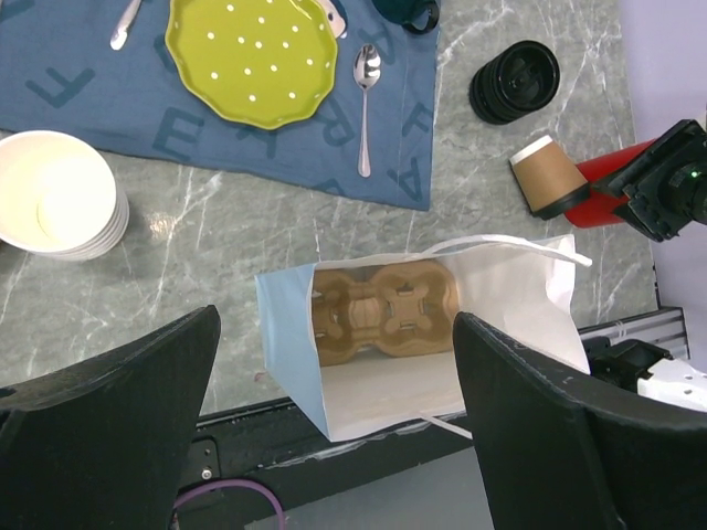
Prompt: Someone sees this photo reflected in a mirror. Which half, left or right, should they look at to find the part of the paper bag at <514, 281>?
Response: left

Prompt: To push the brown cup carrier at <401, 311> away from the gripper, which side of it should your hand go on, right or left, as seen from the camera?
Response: left

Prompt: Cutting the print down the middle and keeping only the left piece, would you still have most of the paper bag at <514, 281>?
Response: no

